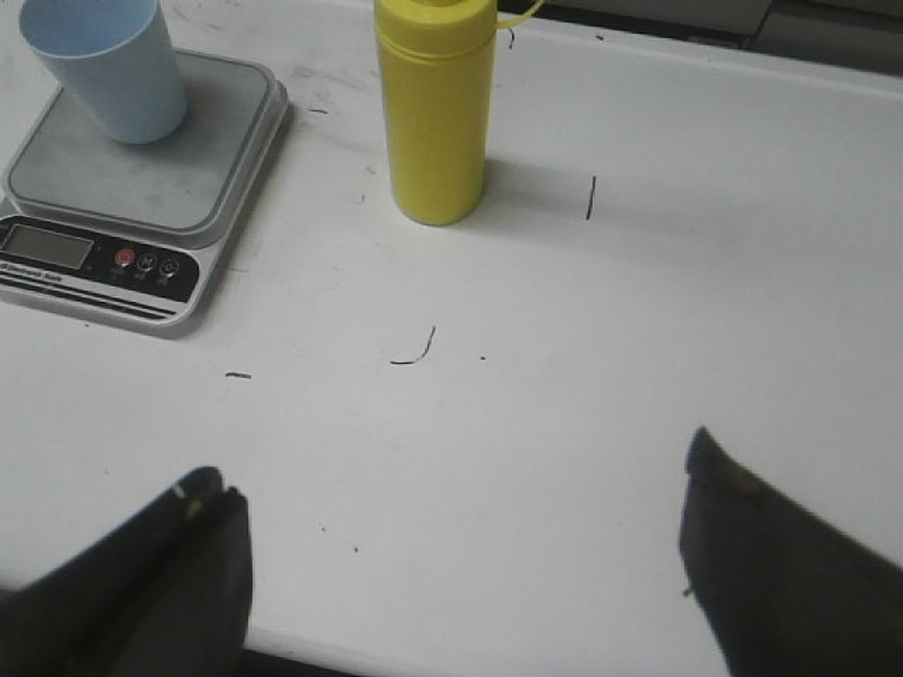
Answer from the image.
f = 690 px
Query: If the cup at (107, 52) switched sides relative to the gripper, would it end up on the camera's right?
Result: Yes
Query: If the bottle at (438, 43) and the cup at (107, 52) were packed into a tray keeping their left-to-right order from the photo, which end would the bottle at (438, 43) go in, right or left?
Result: Right
